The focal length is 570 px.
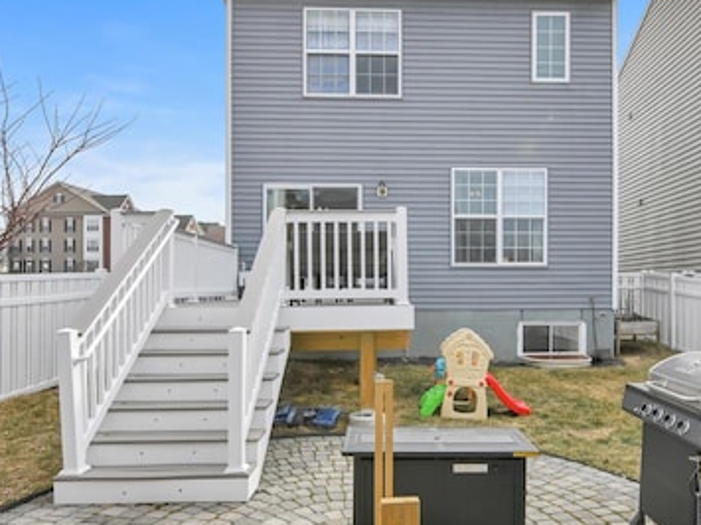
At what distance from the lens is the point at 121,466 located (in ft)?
15.3

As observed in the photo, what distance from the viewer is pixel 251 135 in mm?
10753

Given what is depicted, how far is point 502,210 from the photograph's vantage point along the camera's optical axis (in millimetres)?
10472

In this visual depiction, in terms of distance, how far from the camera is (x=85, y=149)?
383 centimetres

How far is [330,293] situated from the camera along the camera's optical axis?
22.5ft

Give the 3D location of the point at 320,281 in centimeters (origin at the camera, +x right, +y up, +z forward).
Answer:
(-33, -25, 706)

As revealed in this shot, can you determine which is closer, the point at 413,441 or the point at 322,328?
the point at 413,441

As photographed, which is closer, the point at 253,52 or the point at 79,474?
the point at 79,474

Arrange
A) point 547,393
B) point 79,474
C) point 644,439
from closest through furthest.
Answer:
point 644,439 < point 79,474 < point 547,393

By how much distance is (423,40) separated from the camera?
10.7 meters

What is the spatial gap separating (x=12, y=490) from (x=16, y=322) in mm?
3809

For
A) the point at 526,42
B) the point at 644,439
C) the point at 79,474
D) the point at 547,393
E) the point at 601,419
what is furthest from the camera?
the point at 526,42

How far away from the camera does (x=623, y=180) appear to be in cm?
1818

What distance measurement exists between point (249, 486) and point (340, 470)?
3.02 feet

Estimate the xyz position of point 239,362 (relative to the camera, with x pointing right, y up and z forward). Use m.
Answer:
(-0.83, -0.79, 4.50)

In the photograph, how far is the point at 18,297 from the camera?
8.13 metres

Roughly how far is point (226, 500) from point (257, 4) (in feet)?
29.8

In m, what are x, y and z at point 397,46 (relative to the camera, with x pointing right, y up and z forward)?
(0.94, 3.99, 10.70)

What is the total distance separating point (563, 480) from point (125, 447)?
11.9 ft

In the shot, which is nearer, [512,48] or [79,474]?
[79,474]

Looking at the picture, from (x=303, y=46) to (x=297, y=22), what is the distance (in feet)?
1.43

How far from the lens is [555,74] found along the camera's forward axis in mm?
10502

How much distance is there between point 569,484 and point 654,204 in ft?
45.3
